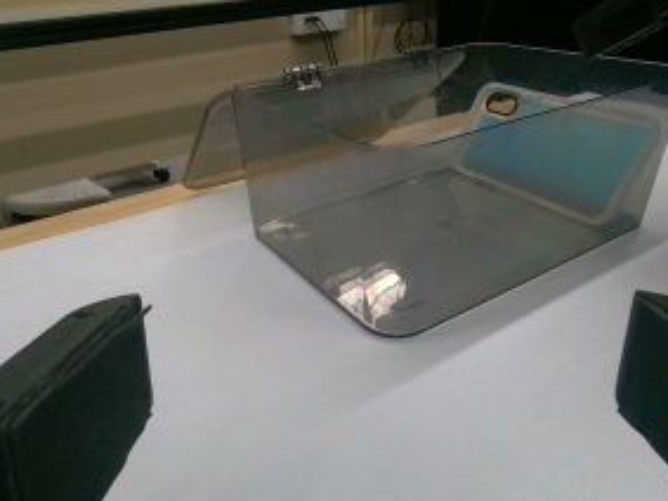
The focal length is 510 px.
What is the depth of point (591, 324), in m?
0.258
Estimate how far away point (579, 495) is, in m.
0.179
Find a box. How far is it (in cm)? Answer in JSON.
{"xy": [452, 164], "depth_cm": 21.4}
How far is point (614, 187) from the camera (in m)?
0.297
